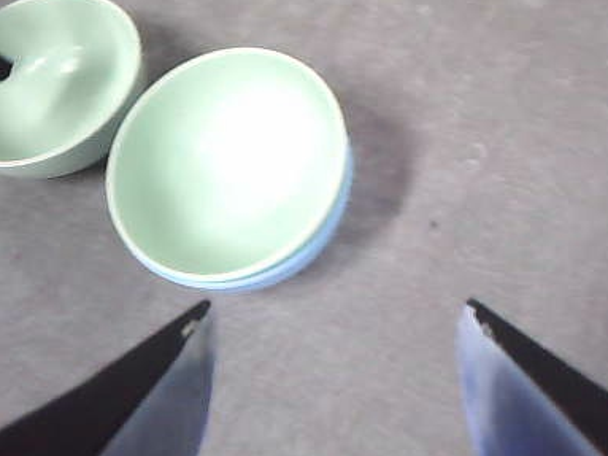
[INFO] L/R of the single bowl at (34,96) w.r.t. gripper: left
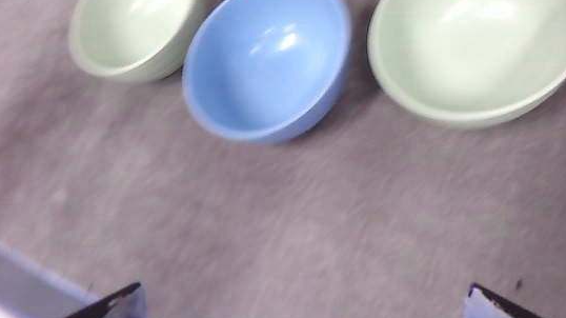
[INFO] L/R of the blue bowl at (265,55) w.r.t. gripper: left
